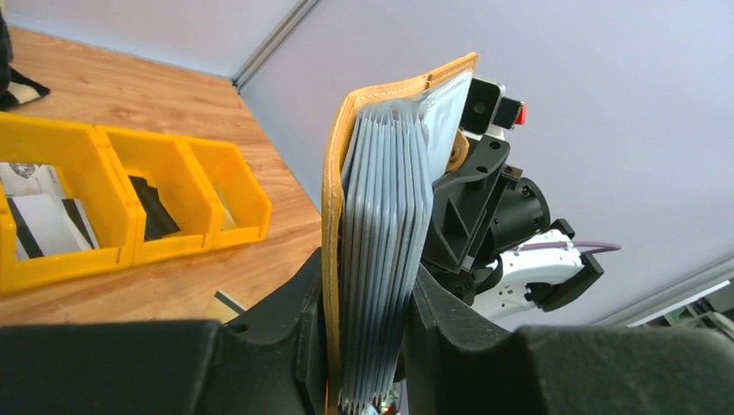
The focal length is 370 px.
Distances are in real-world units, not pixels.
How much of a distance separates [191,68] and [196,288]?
0.578m

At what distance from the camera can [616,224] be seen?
30.58 inches

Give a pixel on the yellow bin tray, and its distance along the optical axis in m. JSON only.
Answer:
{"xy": [87, 260], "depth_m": 0.400}

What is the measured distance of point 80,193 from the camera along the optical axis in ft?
1.509

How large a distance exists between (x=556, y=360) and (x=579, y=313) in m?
0.934

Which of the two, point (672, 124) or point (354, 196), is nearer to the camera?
point (354, 196)

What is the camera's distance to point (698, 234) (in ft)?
2.394

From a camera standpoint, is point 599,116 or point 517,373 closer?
point 517,373

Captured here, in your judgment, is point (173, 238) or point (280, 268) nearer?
point (173, 238)

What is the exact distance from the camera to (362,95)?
0.112 m

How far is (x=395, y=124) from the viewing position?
99 mm

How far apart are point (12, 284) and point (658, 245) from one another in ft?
3.303

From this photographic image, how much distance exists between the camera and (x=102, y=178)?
0.441 meters

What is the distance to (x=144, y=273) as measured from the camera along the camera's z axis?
0.484 meters

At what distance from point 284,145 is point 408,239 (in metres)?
0.997

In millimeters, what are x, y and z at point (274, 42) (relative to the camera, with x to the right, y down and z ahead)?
(-259, -443, 975)

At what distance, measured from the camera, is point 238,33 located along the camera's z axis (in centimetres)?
88.7

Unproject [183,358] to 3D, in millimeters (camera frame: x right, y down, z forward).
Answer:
(-17, 13, 32)
